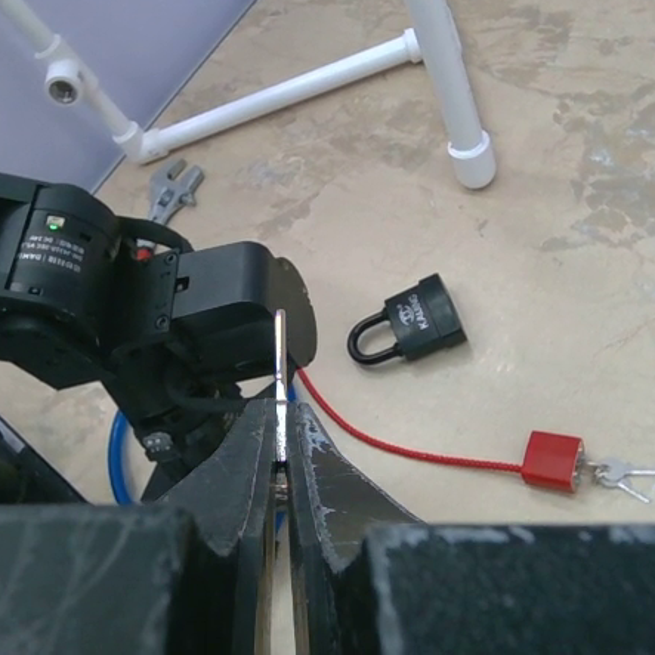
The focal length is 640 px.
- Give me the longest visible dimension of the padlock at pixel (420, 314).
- about 0.088 meters
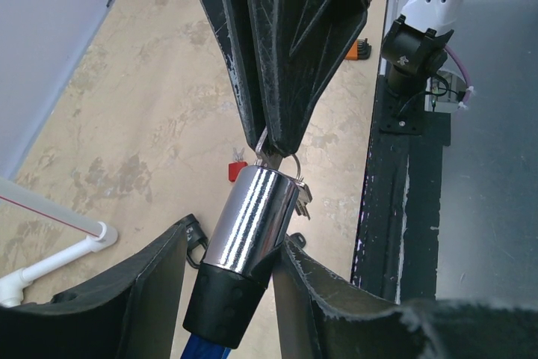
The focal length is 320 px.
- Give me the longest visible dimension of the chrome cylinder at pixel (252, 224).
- about 0.037 meters
